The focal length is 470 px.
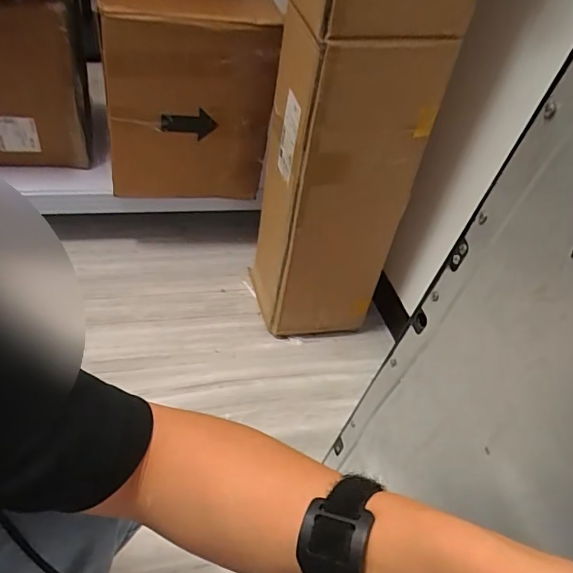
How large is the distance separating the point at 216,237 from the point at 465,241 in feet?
2.768

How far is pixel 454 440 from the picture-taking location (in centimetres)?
36.6

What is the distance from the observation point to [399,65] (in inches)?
27.07

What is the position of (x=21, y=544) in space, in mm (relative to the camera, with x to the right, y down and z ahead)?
(-178, 174, 285)

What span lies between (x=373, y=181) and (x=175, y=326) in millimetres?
472

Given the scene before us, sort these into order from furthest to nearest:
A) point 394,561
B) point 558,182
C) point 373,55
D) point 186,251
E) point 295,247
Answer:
1. point 186,251
2. point 295,247
3. point 373,55
4. point 558,182
5. point 394,561

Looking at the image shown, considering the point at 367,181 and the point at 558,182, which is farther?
the point at 367,181

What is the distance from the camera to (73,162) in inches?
39.71

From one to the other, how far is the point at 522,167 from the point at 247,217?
86.3 cm

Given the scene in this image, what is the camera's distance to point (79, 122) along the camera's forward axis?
0.983 m

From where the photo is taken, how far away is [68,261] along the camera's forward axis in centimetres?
99.9

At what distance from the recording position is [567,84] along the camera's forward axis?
0.906 feet

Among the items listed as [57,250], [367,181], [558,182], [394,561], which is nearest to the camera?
[394,561]

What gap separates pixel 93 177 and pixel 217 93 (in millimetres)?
350

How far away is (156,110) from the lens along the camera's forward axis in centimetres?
86.6

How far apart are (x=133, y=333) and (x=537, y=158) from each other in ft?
2.615

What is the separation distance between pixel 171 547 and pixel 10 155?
0.832 m

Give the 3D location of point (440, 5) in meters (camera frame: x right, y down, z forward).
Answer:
(0.186, -0.341, 0.650)

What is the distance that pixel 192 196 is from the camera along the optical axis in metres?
1.013

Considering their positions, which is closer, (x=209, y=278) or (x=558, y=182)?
(x=558, y=182)

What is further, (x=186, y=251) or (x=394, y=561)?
(x=186, y=251)

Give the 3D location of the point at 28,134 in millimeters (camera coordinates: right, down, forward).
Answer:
(-519, -303, 944)

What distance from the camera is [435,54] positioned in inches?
27.41
